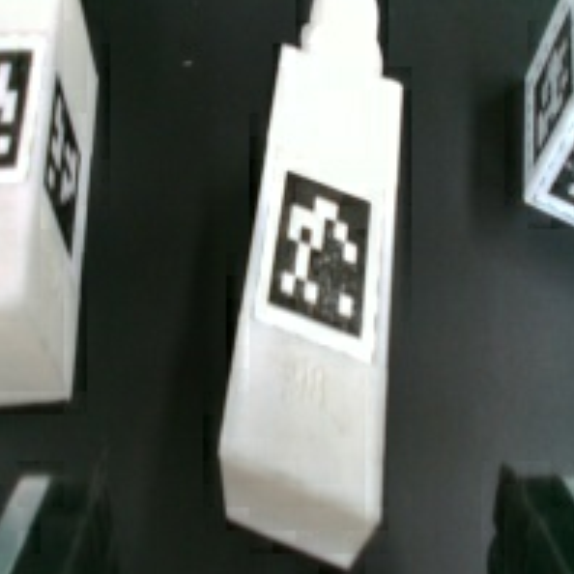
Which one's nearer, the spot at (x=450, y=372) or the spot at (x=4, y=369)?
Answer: the spot at (x=4, y=369)
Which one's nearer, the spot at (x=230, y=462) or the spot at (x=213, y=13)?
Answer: the spot at (x=230, y=462)
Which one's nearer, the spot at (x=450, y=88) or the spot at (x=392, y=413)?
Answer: the spot at (x=392, y=413)
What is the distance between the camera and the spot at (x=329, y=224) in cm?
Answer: approximately 10.0 cm
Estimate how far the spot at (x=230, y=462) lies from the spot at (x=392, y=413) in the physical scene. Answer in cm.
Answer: approximately 5.3 cm
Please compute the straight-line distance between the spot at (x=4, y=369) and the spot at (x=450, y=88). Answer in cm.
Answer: approximately 13.9 cm
